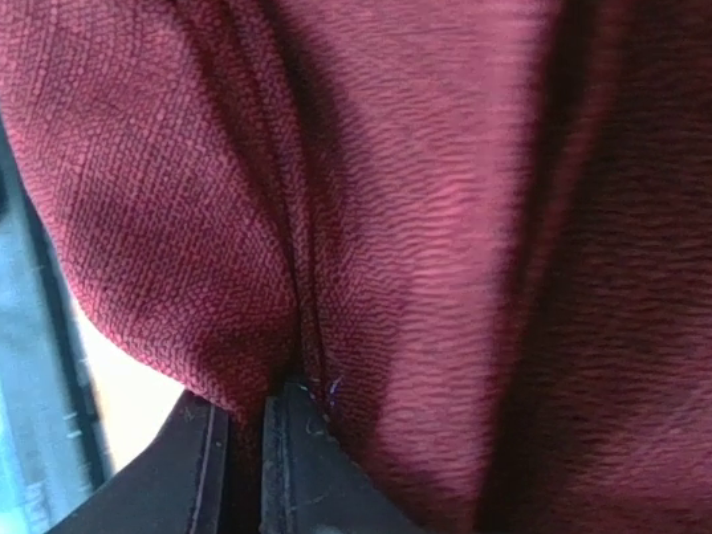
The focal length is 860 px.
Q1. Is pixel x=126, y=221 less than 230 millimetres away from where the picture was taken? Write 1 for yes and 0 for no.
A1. 1

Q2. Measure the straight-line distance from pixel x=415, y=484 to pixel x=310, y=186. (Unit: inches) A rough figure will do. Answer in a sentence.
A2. The vector from pixel x=415, y=484 to pixel x=310, y=186 has a length of 2 inches.

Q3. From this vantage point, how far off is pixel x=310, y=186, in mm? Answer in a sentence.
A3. Pixel x=310, y=186 has a depth from the camera of 124 millimetres.

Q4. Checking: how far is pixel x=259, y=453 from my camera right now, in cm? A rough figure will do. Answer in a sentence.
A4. The camera is separated from pixel x=259, y=453 by 11 centimetres.

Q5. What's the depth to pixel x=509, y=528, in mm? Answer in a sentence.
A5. The estimated depth of pixel x=509, y=528 from the camera is 104 millimetres.

